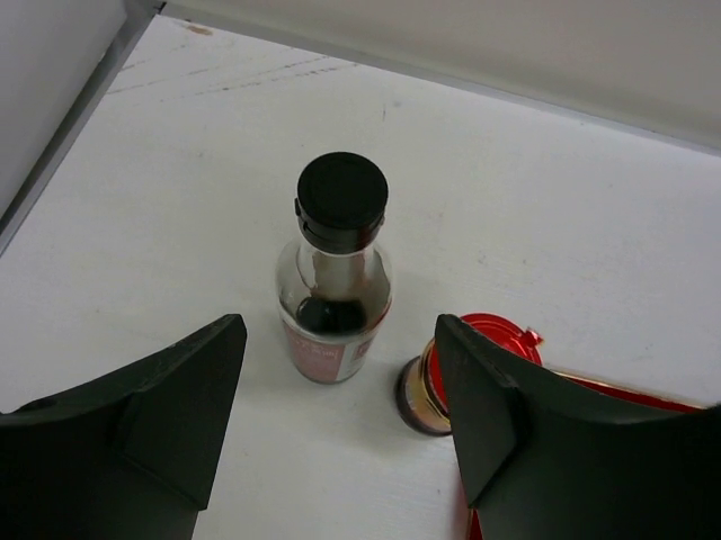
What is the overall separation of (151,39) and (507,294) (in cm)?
47.8

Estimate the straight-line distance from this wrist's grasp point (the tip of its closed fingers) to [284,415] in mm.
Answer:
233

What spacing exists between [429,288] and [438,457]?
145 millimetres

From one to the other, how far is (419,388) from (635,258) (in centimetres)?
29.9

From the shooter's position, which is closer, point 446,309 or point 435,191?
point 446,309

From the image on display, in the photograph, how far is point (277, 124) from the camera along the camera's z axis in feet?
1.52

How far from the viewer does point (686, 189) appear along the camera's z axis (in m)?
0.47

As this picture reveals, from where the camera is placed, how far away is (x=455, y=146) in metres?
0.47

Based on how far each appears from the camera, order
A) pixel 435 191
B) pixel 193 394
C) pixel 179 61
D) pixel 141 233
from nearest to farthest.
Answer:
pixel 193 394, pixel 141 233, pixel 435 191, pixel 179 61

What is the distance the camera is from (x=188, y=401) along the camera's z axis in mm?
99

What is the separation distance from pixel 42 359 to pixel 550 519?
0.41 m

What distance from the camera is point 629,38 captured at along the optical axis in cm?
44.0

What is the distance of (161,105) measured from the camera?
46.1 cm

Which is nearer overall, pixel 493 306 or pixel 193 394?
pixel 193 394

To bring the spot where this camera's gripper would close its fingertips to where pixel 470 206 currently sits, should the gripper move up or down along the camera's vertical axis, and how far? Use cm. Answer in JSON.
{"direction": "up", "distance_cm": 8.7}

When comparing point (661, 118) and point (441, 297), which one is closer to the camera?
point (441, 297)

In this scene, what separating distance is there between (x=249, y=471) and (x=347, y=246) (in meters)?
0.26

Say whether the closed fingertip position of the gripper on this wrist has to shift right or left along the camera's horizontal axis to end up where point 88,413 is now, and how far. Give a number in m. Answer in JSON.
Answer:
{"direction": "left", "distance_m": 0.035}

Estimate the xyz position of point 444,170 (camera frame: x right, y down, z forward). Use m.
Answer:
(0.096, -0.110, 0.457)

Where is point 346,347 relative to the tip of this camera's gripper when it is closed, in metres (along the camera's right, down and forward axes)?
(0.002, 0.022, 0.090)

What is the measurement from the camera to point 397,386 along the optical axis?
14.62 inches

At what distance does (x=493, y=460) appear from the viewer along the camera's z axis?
0.09 metres

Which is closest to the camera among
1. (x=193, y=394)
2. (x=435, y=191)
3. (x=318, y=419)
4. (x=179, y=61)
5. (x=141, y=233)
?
(x=193, y=394)

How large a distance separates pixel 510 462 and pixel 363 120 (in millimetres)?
444

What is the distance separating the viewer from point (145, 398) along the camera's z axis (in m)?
0.08

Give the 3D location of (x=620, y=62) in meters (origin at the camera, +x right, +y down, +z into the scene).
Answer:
(0.288, -0.230, 0.467)

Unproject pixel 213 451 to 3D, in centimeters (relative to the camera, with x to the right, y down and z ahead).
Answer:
(-3.7, 4.7, 11.7)
